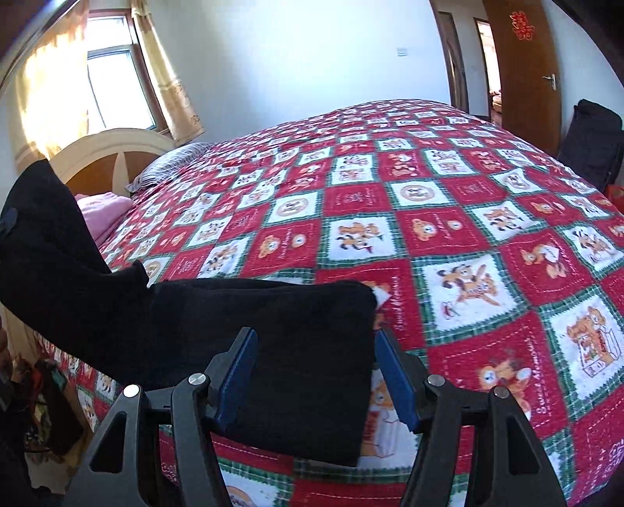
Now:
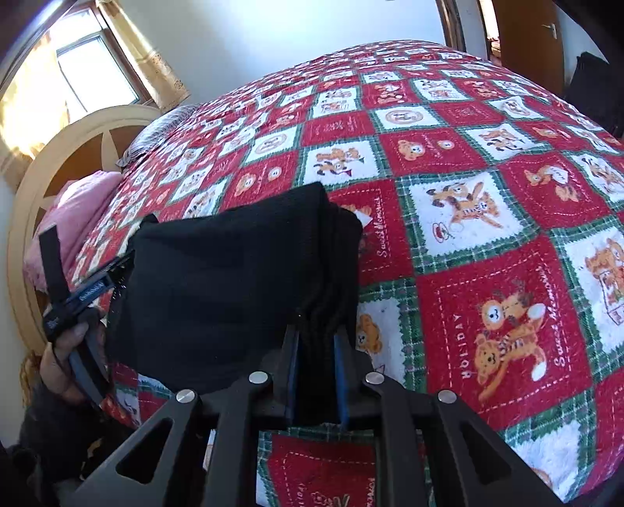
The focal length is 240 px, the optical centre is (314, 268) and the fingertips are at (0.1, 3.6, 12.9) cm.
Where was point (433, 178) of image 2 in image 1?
[443, 259]
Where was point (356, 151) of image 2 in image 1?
[375, 228]
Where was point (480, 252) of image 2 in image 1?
[480, 327]
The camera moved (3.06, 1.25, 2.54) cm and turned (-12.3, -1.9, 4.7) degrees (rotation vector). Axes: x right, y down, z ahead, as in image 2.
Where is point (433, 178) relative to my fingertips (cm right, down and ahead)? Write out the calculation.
In image 1: (443, 259)
Lens distortion: significant, but it mostly cancels in the depth
Corrected for the turn = (443, 259) rotated by (12.3, 1.9, -4.7) degrees = (455, 194)
Shift in x = 455 - 433 = 22 px
Pixels from centre = 455 - 314 = 141 px
Depth = (focal length * move right - pixels from centre * move ahead) / shift = (240 * 3.06 - 141 * 2.54) / 22 = (734.4 - 358.14) / 22 = 376.26 / 22 = 17.1 cm
Right of the camera ~ 9.8 cm
Down from the camera ~ -7.4 cm
Offset = (right, down, depth) - fingertips = (9.8, -7.4, 17.1) - (0.1, 3.6, 12.9) = (9.7, -11.0, 4.2) cm
Is that point where the fingertips would close? no
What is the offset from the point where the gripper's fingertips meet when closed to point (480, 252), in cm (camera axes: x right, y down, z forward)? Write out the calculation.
In image 1: (480, 327)
Lens distortion: too large to triangulate
Depth by eye ~ 12.2 cm
Right of the camera ~ 10.2 cm
Down from the camera ~ -0.9 cm
Offset = (right, down, depth) - fingertips = (10.2, -0.9, 12.2) - (0.1, 3.6, 12.9) = (10.1, -4.5, -0.7) cm
Is that point where the fingertips would close? no
